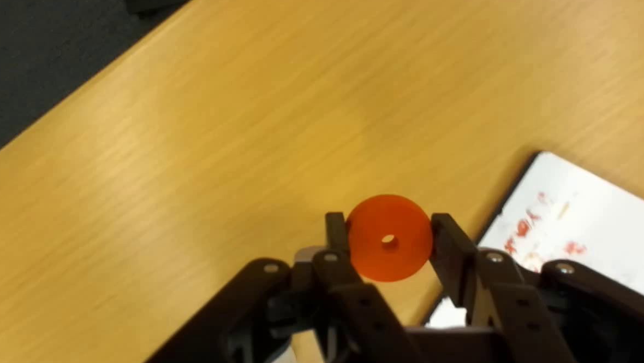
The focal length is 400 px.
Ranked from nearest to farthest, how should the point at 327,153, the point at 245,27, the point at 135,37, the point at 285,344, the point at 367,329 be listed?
the point at 367,329
the point at 285,344
the point at 245,27
the point at 327,153
the point at 135,37

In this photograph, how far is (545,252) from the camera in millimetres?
253

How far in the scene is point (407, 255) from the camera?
0.17 metres

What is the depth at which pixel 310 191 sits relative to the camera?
0.23 m

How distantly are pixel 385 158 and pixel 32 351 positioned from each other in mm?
250

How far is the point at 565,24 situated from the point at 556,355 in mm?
196

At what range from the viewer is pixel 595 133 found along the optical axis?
23.3cm

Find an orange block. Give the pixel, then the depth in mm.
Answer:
(388,217), 164 mm

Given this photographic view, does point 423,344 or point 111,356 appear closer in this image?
point 423,344

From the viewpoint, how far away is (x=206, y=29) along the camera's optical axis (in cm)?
20.1

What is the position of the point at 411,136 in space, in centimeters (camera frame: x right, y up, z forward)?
(5.0, 2.5, 22.6)

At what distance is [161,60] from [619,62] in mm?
245

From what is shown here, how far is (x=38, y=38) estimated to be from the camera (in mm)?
1158

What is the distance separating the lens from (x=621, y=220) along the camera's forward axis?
25.1 centimetres

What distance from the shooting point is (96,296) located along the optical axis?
24.1 centimetres

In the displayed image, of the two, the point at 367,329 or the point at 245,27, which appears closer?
the point at 367,329

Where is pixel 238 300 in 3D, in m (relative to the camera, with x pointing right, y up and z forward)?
(-0.022, -0.031, 0.103)

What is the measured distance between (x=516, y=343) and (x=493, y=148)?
0.17m
